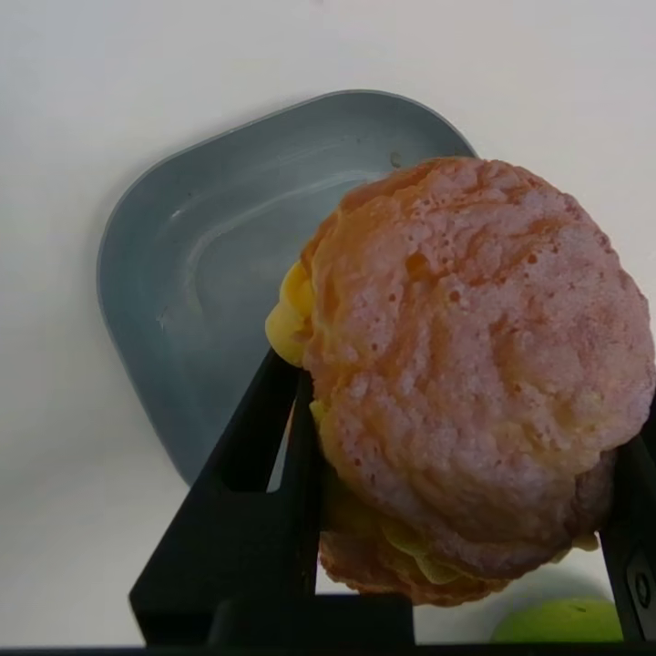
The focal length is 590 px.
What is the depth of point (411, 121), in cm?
20.4
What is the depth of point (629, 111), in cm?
23.2
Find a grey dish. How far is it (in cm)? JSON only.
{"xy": [216, 217], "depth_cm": 21.1}
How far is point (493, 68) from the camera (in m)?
0.226
